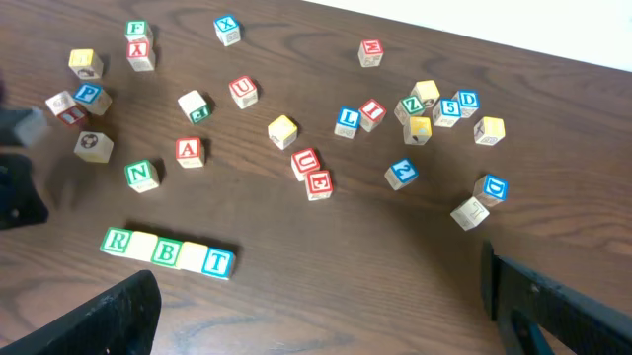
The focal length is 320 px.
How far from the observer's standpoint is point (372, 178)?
462mm

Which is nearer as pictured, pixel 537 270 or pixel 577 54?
pixel 537 270

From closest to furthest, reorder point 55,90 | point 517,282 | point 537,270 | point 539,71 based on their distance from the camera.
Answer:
point 517,282
point 537,270
point 55,90
point 539,71

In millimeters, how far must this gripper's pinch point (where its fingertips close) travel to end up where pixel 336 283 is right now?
326

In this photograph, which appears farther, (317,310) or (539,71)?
(539,71)

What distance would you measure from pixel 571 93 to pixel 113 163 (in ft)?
2.45

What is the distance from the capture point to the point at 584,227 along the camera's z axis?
1.510ft

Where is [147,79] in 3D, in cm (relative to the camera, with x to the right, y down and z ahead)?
(-25.7, -15.0, 49.5)

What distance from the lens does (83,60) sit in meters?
0.46

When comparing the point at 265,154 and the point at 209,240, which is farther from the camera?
the point at 265,154

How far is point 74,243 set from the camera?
1.300 ft

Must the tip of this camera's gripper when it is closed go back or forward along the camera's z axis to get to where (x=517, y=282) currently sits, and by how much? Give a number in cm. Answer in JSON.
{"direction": "back", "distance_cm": 1.7}

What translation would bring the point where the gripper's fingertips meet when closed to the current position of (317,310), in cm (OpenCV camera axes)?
(0.6, 12.9, 29.5)

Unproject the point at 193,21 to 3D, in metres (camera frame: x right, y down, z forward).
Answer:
(-0.206, -0.265, 0.546)

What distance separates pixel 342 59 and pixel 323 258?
1.084ft

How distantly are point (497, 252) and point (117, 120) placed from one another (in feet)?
1.87

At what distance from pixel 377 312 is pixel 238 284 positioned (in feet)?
0.57

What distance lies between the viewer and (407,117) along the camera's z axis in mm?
479

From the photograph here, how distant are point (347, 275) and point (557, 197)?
342mm

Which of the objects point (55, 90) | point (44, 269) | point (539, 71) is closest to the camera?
point (44, 269)

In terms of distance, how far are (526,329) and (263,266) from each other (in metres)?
0.35

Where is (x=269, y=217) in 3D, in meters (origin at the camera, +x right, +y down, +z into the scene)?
(-0.058, 0.056, 0.428)

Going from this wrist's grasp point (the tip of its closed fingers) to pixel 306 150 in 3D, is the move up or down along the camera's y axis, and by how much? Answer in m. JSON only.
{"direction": "up", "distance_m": 0.069}

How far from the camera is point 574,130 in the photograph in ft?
1.72

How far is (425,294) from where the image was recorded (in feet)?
1.33

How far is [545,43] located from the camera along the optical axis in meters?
0.57

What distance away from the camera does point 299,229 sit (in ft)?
1.40
